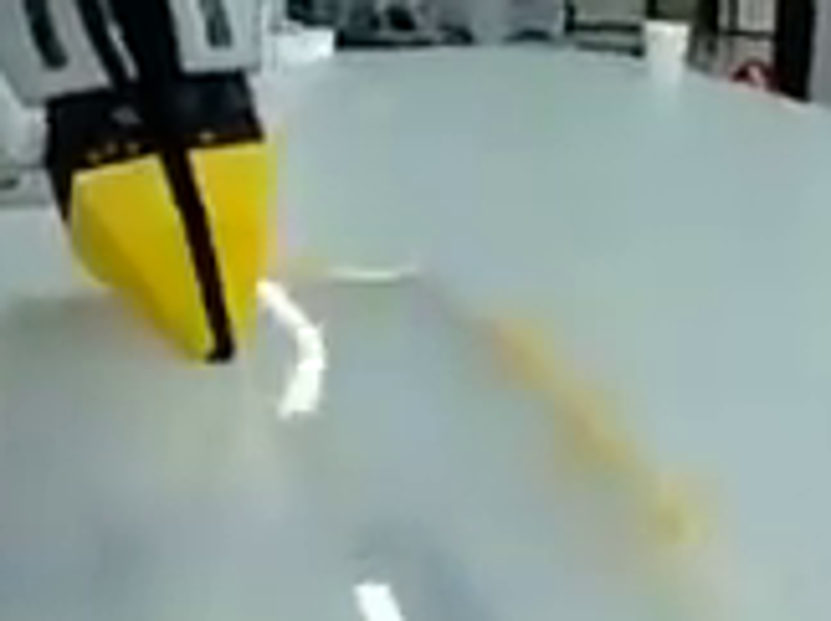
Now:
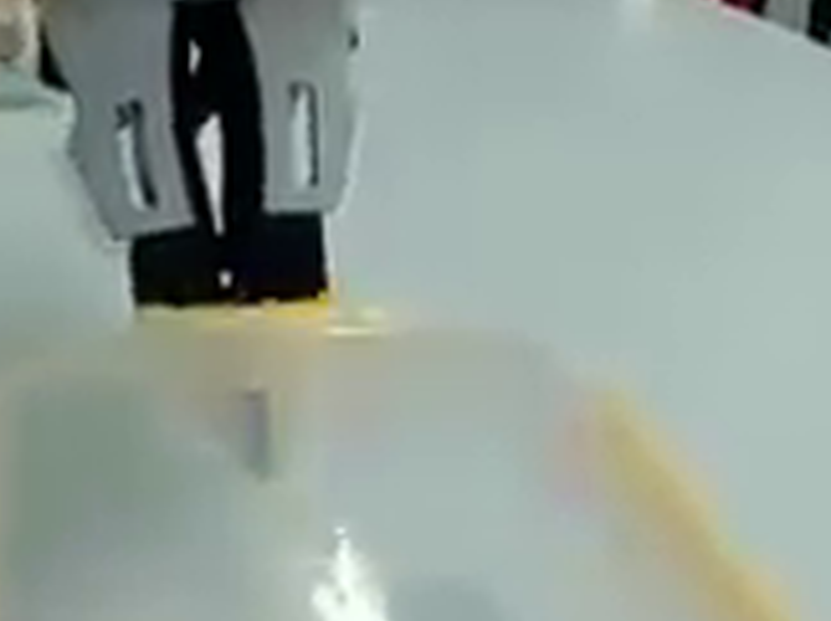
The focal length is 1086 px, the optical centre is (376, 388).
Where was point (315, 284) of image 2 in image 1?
moved
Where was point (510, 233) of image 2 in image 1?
[502, 272]
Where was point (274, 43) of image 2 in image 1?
moved
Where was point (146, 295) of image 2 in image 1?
moved
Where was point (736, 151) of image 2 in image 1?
[735, 201]
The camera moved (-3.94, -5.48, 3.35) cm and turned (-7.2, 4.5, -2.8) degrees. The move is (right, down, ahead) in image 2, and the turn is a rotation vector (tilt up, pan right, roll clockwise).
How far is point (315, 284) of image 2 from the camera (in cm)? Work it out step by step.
Same point in image 1: it moved, so can't triangulate
Estimated depth: about 27.7 cm
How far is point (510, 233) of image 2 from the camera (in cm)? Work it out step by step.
Same point in image 1: (502, 272)
Lens distortion: small
Without the rotation = (502, 272) rotated by (7.2, -4.5, 2.8) degrees = (427, 137)
Parallax in y = 137 - 233 = -96 px
Pixels from centre = 137 - 388 = -251 px
Depth = (focal length * move down - pixels from centre * move ahead) / parallax = (1086 * (-5.48) - (-251) * 3.35) / (-96) = (-5951.28 - (-840.85)) / (-96) = -5110.43 / (-96) = 53.2 cm
